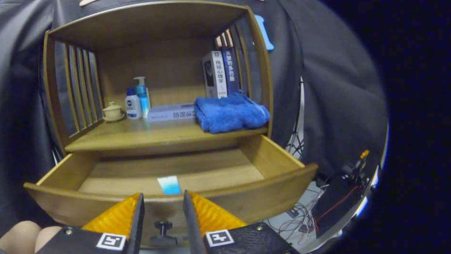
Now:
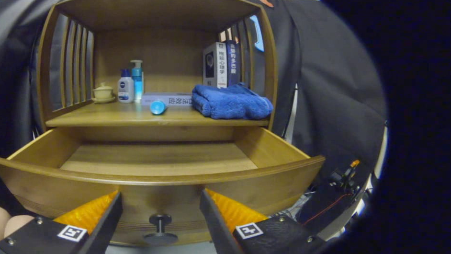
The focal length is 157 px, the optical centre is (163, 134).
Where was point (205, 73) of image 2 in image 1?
[206, 81]
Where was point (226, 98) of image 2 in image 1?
[222, 113]
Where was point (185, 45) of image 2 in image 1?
[183, 55]
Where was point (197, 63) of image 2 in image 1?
[198, 72]
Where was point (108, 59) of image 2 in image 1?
[113, 77]
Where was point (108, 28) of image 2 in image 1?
[107, 47]
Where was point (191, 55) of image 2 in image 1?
[191, 64]
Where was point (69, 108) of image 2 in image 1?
[83, 131]
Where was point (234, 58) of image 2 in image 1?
[231, 65]
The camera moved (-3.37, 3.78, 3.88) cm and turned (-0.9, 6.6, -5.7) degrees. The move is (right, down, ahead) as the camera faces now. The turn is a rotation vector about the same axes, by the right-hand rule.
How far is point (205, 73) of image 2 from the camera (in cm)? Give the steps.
Same point in image 1: (206, 81)
Lens distortion: too large to triangulate
Depth by eye: about 57.1 cm
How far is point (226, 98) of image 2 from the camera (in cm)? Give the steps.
Same point in image 1: (222, 113)
Lens distortion: too large to triangulate
Depth by eye: about 30.2 cm
